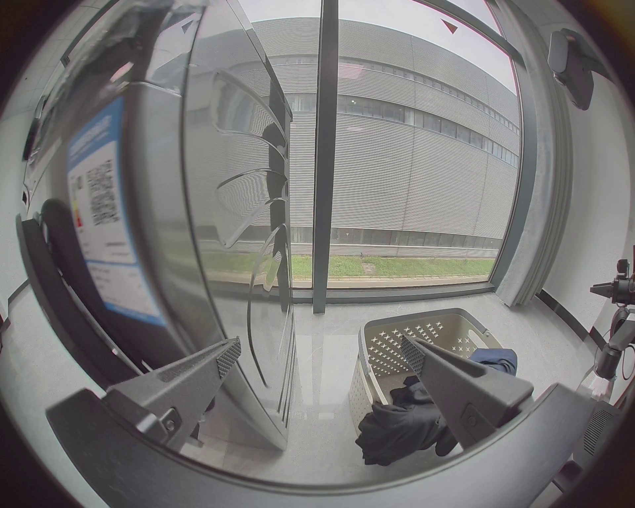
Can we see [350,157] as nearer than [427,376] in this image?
No

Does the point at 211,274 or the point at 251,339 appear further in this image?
the point at 251,339

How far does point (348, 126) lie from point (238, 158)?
0.77m

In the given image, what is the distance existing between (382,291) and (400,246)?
0.30 metres

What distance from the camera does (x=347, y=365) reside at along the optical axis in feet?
2.03

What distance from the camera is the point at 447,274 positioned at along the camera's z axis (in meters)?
1.03

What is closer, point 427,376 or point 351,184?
point 427,376

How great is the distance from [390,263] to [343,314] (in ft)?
1.33

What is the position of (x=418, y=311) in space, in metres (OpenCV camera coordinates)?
(0.600, 0.338, 0.896)

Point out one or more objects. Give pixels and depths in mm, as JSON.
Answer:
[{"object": "grey washing machine", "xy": [218, 198], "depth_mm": 104}, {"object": "beige laundry basket", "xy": [390, 331], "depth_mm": 427}]

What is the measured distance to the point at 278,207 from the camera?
0.30 metres

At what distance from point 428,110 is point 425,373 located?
42.82 inches

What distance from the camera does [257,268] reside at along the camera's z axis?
0.20 metres

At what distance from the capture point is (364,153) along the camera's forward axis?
724 mm

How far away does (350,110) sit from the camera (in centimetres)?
63.6

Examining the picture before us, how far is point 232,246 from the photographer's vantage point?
130 mm

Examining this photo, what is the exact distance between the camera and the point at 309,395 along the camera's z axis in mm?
502

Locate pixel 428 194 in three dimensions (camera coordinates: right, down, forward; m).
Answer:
(0.603, -0.322, 0.804)
